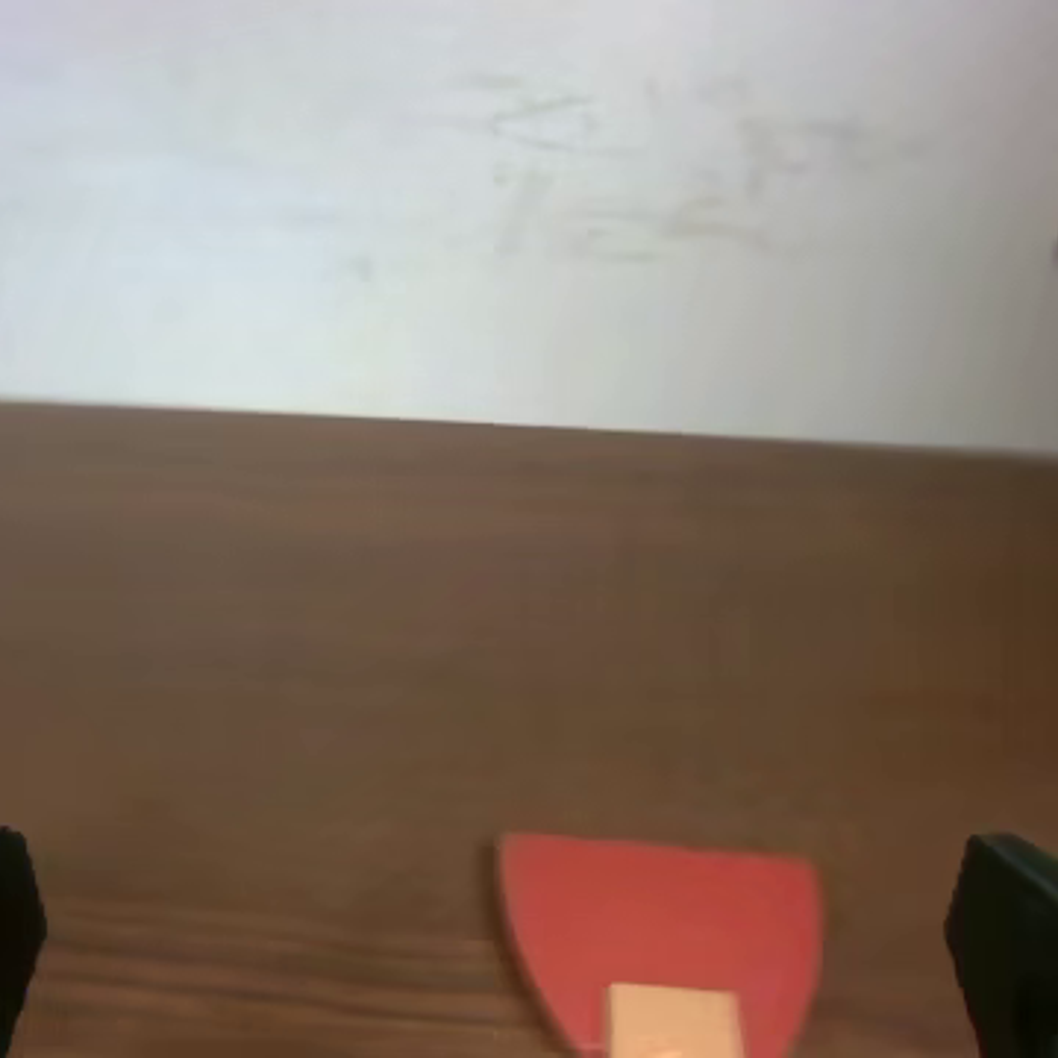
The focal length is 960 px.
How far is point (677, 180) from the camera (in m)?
0.560
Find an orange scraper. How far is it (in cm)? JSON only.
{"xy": [665, 936], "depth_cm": 27.5}
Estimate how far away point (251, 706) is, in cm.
37.7
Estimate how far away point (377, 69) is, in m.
0.537
